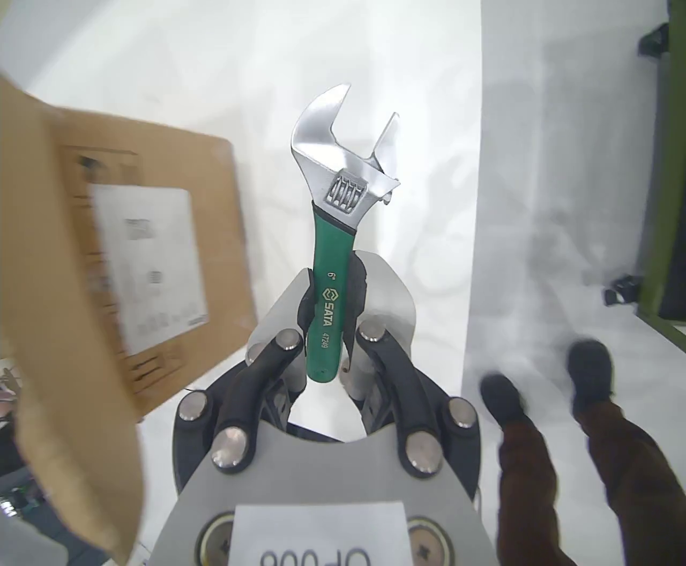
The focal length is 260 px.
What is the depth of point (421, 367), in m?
0.249
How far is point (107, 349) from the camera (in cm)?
17.8
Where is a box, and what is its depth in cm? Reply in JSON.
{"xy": [103, 154], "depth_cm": 16.9}
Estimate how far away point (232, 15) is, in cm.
22.9
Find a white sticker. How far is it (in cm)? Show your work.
Position in the image: (146, 224)
Opposite edges: (139, 187), (163, 341)
Size in pixels = √((163 - 139)² + (341 - 187)²) = 156 px
Physical size ≈ 12.7 cm
Depth = focal length · physical size / size in pixels = 260 · 12.7 / 156 = 21.2 cm
